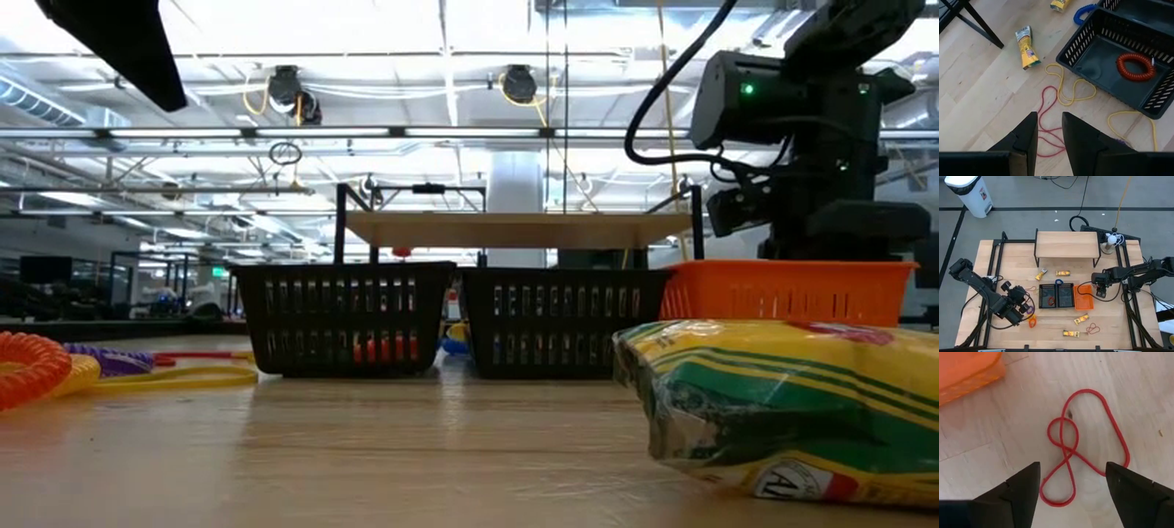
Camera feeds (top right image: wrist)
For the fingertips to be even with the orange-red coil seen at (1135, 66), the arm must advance 15.6 centimeters.
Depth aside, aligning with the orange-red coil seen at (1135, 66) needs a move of 15.3 centimeters right and 0.4 centimeters up.
